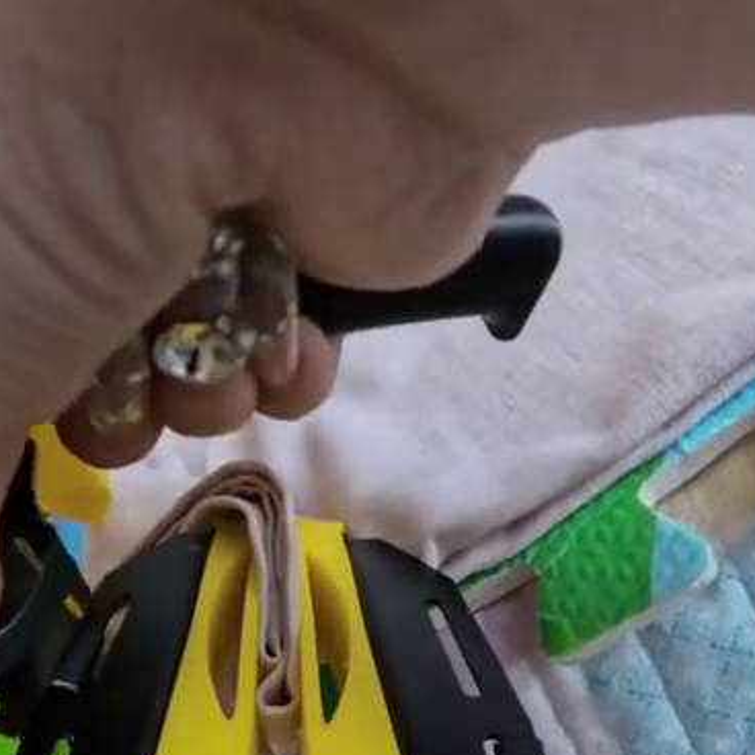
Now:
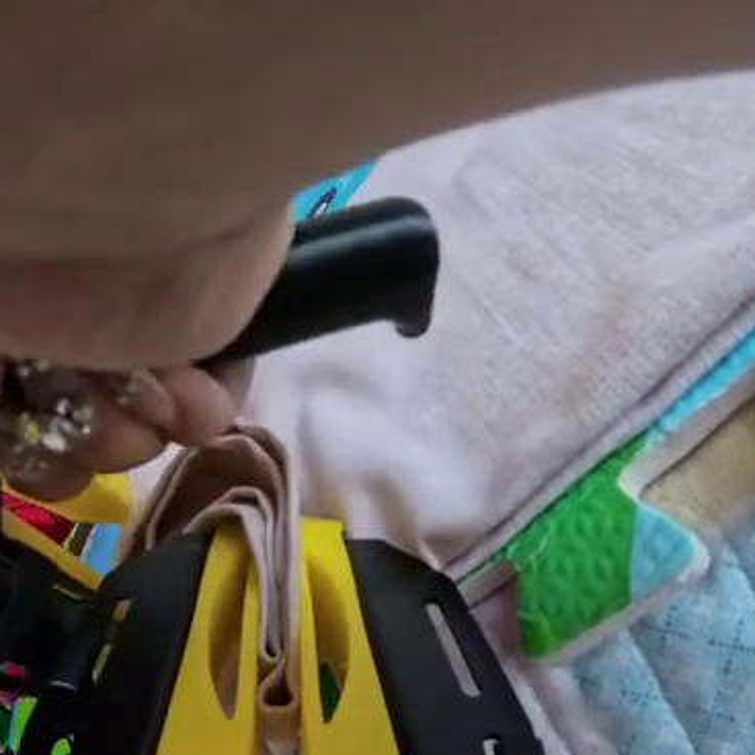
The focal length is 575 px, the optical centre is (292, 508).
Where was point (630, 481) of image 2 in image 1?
[647, 495]
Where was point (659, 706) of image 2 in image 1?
[662, 704]
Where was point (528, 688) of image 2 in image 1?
[536, 687]
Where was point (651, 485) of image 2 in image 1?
[662, 500]
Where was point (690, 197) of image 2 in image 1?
[706, 246]
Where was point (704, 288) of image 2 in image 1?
[719, 329]
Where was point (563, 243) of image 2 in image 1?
[582, 273]
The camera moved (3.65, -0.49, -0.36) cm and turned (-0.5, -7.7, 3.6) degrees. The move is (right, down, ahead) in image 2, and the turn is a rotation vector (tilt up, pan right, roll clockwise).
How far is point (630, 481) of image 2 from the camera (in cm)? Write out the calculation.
Match in image 1: (647, 495)
Lens distortion: too large to triangulate
Depth ≈ 15.0 cm
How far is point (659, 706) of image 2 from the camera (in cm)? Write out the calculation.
Match in image 1: (662, 704)
Lens distortion: too large to triangulate
Depth ≈ 14.5 cm
